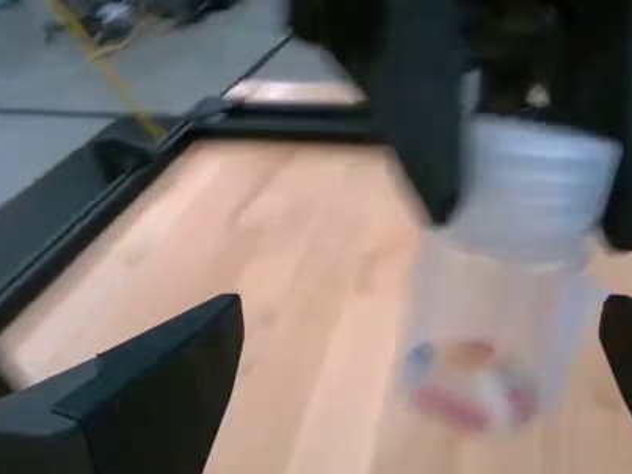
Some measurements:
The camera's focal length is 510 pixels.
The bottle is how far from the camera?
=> Its depth is about 3.7 inches.
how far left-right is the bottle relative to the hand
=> 0.6 inches to the right to line up with the bottle.
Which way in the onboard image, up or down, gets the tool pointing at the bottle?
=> Up, in its own frame.
